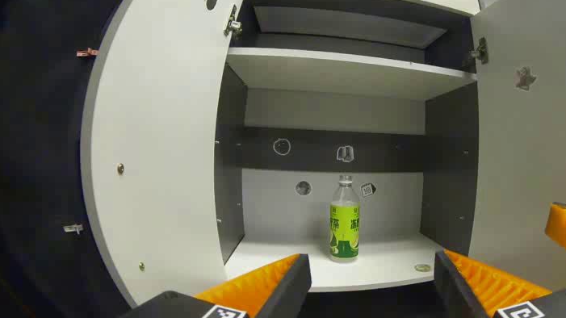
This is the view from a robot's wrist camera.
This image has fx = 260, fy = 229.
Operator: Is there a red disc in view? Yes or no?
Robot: no
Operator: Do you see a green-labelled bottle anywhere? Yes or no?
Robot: yes
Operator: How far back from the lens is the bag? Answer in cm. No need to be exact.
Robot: I don't see any bag in this image.
